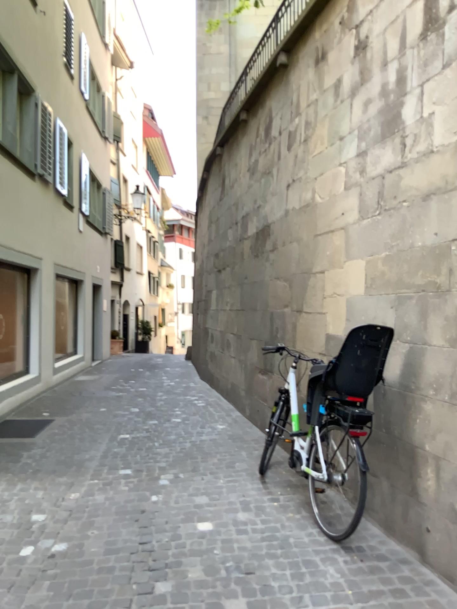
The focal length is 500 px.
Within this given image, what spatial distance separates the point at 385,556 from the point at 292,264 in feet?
8.96

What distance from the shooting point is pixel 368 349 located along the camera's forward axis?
299 cm

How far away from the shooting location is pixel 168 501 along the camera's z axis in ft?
12.0

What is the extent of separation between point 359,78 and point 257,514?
323 centimetres

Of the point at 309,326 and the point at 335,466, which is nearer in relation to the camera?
the point at 335,466

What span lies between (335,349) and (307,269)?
97 centimetres

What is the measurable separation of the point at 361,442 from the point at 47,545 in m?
2.07

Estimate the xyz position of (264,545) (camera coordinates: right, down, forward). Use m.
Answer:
(0.21, 1.45, 3.00)

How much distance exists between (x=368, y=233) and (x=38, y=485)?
324 centimetres

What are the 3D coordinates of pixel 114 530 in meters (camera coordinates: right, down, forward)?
(-0.75, 1.48, 3.25)

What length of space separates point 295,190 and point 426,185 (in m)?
2.08

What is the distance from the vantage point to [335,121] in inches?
161

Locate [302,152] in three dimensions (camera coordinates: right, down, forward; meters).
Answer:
(0.69, -1.43, 4.76)

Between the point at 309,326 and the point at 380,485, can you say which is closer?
the point at 380,485

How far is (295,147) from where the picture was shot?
498 centimetres

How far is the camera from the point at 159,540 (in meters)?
3.10

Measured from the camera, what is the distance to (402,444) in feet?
9.84

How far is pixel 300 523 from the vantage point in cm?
327

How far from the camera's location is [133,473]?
4.27m

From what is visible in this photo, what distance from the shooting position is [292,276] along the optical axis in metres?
4.84
